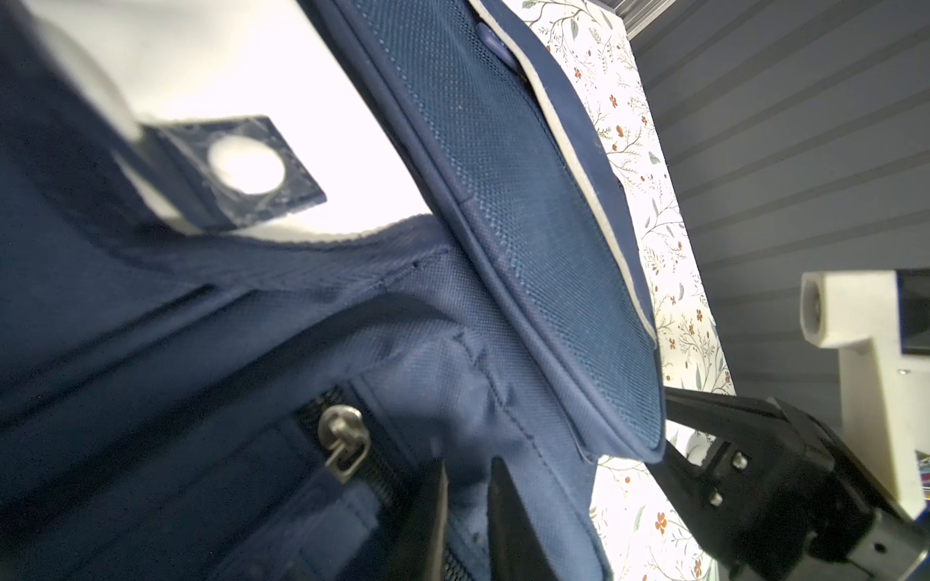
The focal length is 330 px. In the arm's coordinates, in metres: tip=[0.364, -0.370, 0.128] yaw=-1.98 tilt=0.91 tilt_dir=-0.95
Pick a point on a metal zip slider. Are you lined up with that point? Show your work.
Metal zip slider: pixel (344, 434)
Where the gripper would land, going straight down: (462, 478)
Offset right in the picture ≈ -0.034 m
Offset up in the picture ≈ 0.014 m
Picture right, in the arm's axes = (cos(yaw), sin(yaw)) = (cos(-1.98), sin(-1.98)) = (-0.398, -0.917)
Picture up, in the arm's axes = (-sin(yaw), cos(yaw)) = (0.917, -0.398)
Move = offset right × picture right + offset up × picture up = -0.034 × (-0.398, -0.917) + 0.014 × (0.917, -0.398) = (0.026, 0.026) m
New position = tip + move = (0.364, -0.370) + (0.026, 0.026) = (0.390, -0.344) m
Length of the move = √(0.026² + 0.026²) = 0.037 m
Lined up (within 0.02 m)? 0.037 ≥ 0.02, so no
